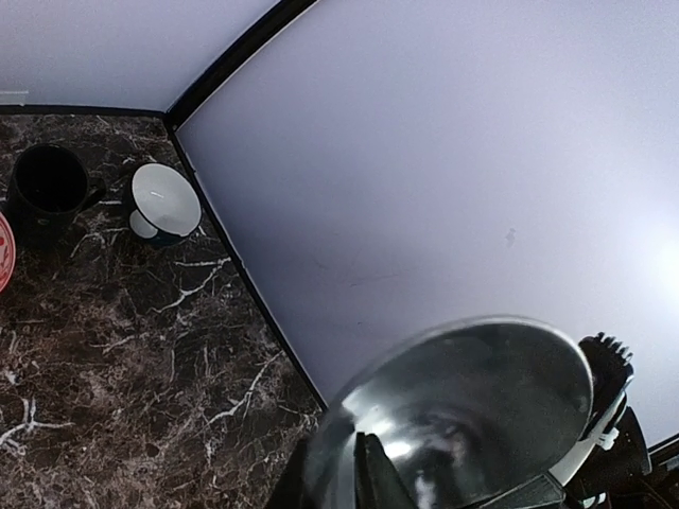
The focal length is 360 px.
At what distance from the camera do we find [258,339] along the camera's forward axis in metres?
0.549

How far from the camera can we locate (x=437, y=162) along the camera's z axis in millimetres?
503

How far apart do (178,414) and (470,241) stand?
17.96 inches

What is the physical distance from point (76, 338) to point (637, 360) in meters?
0.774

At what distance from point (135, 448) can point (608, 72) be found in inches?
30.13

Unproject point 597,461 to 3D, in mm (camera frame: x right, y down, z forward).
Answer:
(184, 142, 175)

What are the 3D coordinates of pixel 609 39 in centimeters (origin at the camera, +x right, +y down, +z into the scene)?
(40.5, -31.3, 35.4)

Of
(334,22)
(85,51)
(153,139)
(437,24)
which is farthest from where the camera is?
(153,139)

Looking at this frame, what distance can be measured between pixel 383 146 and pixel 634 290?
0.451 metres

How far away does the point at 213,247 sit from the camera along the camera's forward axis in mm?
565

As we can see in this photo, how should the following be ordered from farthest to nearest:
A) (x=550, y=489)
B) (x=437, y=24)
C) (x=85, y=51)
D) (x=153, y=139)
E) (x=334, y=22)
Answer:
(x=153, y=139), (x=334, y=22), (x=437, y=24), (x=85, y=51), (x=550, y=489)

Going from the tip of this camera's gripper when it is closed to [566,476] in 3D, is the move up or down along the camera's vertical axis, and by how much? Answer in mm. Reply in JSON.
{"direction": "down", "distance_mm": 95}

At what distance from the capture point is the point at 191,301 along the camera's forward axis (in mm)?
478

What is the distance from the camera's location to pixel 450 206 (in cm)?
50.9

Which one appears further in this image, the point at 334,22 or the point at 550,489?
the point at 334,22

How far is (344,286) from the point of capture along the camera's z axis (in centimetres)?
60.4

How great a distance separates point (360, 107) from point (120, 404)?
0.516 meters

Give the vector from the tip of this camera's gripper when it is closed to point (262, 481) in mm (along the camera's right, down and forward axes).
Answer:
(-93, 247, 322)

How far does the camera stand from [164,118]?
62.9 centimetres

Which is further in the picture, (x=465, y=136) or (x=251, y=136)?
(x=251, y=136)

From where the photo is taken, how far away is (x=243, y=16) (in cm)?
50.3

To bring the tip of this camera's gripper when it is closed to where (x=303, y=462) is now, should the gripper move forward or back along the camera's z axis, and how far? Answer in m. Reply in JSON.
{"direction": "back", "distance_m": 0.018}

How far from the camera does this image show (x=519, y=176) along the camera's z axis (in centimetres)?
45.9

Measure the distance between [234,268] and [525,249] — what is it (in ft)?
1.483

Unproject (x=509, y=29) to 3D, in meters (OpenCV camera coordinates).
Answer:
(0.260, -0.329, 0.413)

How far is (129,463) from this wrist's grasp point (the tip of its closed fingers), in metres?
0.336

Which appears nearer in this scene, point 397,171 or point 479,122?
point 479,122
